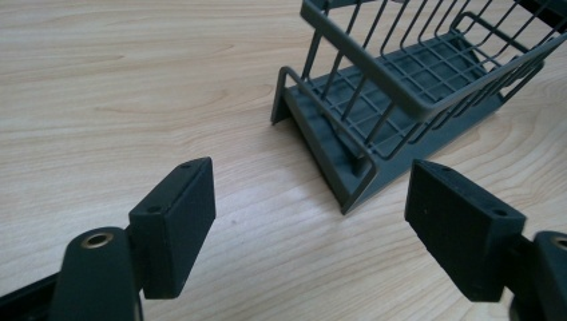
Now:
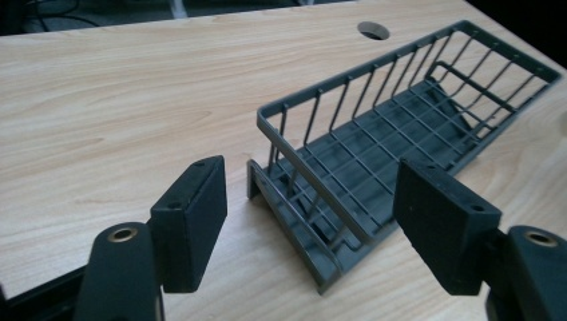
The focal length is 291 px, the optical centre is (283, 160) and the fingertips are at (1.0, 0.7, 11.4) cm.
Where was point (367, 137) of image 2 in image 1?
[396, 70]
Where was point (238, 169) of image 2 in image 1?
[262, 97]
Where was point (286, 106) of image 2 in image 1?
[330, 2]
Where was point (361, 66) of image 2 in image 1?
out of view
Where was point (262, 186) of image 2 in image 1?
[293, 101]
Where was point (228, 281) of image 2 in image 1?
[249, 194]
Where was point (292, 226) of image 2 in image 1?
[322, 141]
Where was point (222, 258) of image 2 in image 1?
[244, 173]
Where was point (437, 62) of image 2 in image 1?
[464, 12]
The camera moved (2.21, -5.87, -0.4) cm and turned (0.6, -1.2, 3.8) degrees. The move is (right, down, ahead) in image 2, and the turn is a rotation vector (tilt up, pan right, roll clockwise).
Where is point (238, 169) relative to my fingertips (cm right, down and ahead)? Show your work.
In image 1: (262, 97)
Lens distortion: small
With the camera's turn undone = (262, 97) rotated by (-0.6, 1.2, -3.8) degrees = (264, 102)
Shift in y = 102 - 169 = -67 px
Pixels from centre = 102 - 160 = -58 px
Depth = (focal length × move down - pixels from centre × move ahead) / shift = (291 × (-5.87) - (-58) × (-0.4)) / (-67) = (-1708.17 - 23.2) / (-67) = -1731.37 / (-67) = 25.8 cm
Right of the camera = (x - centre x) × depth / focal length = (238 - 283) × 25.8 / 291 = -4.0 cm
Down from the camera = (y - centre y) × depth / focal length = (169 - 160) × 25.8 / 291 = 0.8 cm
Offset = (right, down, depth) - fingertips = (-4.0, 0.8, 25.8) - (1.0, 0.7, 11.4) = (-5.0, 0.1, 14.4) cm
Between the fingers? no
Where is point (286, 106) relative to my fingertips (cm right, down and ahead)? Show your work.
In image 1: (330, 2)
Lens distortion: small
With the camera's turn undone = (330, 2) rotated by (-0.6, 1.2, -3.8) degrees = (326, 2)
Shift in y = 2 - 106 = -104 px
Pixels from centre = 2 - 160 = -158 px
Depth = (focal length × move down - pixels from centre × move ahead) / shift = (291 × (-5.87) - (-158) × (-0.4)) / (-104) = (-1708.17 - 63.2) / (-104) = -1771.37 / (-104) = 17.0 cm
Right of the camera = (x - centre x) × depth / focal length = (286 - 283) × 17.0 / 291 = 0.2 cm
Down from the camera = (y - centre y) × depth / focal length = (106 - 160) × 17.0 / 291 = -3.2 cm
Offset = (right, down, depth) - fingertips = (0.2, -3.2, 17.0) - (1.0, 0.7, 11.4) = (-0.8, -3.9, 5.6) cm
Between the fingers? no
